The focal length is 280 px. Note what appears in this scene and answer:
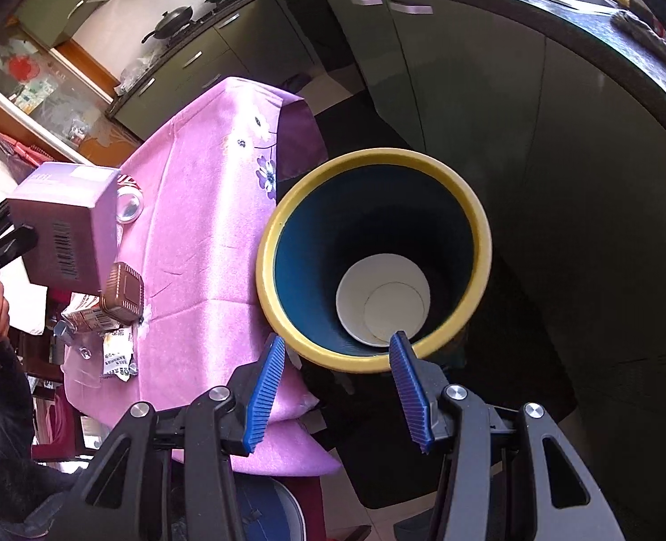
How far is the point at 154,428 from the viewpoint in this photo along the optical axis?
2.37 inches

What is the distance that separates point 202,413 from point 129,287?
0.956 feet

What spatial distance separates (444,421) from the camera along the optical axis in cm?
6.7

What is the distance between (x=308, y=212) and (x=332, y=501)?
96.5 cm

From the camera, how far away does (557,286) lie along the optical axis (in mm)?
462

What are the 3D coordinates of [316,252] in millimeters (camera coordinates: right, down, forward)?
(-22, -24, 363)

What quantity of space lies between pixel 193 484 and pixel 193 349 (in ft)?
0.747

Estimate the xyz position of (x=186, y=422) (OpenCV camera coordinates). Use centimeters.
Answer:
(-4.2, 4.3, 6.2)

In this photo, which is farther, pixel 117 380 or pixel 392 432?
pixel 392 432

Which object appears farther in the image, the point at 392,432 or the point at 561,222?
the point at 392,432

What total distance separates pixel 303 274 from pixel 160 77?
1.789 m

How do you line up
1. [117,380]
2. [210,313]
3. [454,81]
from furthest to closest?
[454,81], [117,380], [210,313]

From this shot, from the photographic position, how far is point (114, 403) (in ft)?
0.912

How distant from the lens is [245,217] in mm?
314

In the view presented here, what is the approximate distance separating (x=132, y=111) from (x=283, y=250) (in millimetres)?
1864

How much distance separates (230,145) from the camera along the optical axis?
1.079ft

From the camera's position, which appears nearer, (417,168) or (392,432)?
(417,168)

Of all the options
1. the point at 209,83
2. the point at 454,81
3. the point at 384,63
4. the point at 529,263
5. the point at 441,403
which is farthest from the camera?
the point at 209,83

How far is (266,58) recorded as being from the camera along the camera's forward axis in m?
1.360

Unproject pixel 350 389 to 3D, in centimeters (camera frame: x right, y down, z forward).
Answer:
(5.6, 38.2, 82.9)

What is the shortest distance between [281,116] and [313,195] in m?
0.317

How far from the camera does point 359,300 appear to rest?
42.0 cm

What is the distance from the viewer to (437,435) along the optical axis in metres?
0.062
